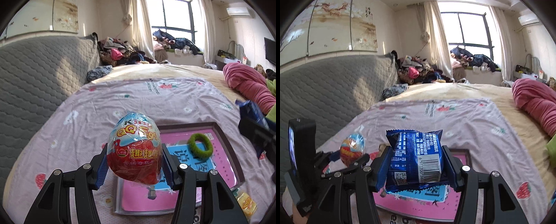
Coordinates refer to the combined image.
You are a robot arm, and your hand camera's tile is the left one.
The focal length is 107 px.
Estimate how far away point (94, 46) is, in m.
1.117
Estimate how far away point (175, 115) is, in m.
0.365
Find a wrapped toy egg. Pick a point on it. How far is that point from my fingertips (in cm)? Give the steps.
Where the fingertips would meet: pixel (136, 146), depth ≈ 13.1 cm
Wrapped toy egg: pixel (135, 151), depth ≈ 8.0 cm
Ahead = object depth − fingertip depth = 8.0 − 13.1 = -5.1 cm
Right of the fingertips ≈ -0.1 cm
Down from the fingertips ≈ -0.9 cm
Total distance = √(ahead² + right² + down²) = √((-5.1)² + (-0.1)² + (-0.9)²) = 5.2 cm
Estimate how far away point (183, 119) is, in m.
0.339
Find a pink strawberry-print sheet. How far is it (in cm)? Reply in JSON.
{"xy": [103, 110], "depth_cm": 42.8}
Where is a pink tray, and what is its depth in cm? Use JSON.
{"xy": [226, 142], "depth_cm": 22.3}
